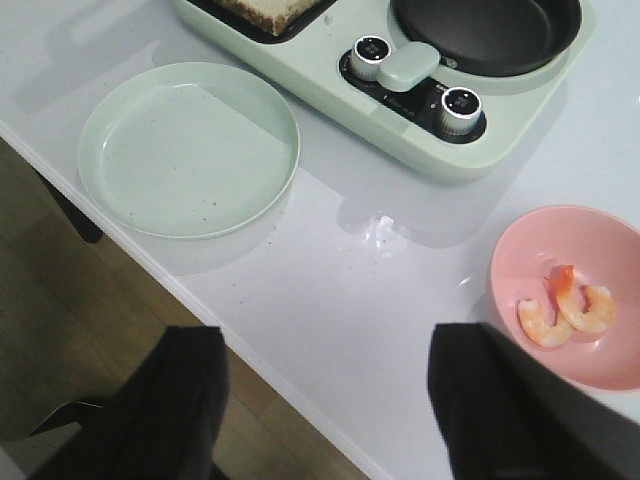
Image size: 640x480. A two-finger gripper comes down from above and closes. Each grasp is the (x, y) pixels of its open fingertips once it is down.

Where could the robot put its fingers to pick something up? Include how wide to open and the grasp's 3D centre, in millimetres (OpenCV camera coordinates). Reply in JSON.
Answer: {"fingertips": [[462, 83], [467, 153]], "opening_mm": 71, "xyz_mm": [117, -88, 391]}

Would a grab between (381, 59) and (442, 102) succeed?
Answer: Yes

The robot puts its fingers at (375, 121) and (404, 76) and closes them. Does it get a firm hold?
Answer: No

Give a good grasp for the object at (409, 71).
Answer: [[363, 79], [444, 84]]

